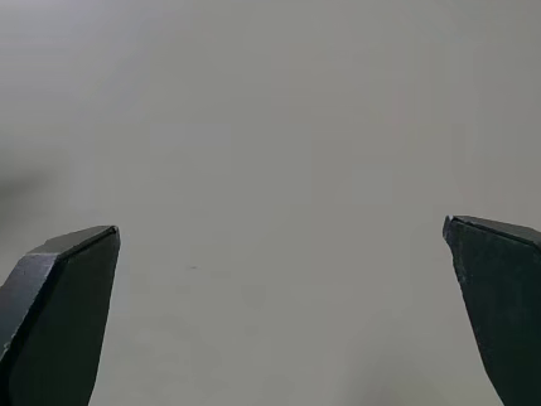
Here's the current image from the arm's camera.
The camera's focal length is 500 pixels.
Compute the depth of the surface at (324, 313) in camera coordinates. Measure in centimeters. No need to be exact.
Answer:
19cm from the camera.
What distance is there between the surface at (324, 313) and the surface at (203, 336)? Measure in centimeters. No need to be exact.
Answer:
They're about 5cm apart.
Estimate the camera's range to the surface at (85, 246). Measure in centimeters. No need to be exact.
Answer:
About 8cm from the camera.
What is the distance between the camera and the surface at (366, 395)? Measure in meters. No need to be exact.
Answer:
0.16m, roughly.
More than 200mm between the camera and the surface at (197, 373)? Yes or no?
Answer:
No
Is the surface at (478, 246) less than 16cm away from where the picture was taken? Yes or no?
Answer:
Yes
